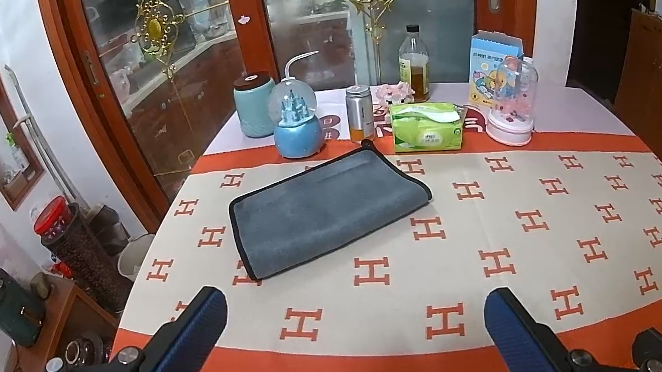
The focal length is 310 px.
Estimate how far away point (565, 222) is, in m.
0.418
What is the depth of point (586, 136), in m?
0.589
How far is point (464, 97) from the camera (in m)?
0.764
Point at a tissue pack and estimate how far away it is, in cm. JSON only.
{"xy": [427, 127], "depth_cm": 55.3}
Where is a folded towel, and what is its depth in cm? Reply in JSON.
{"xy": [327, 211], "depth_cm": 47.9}
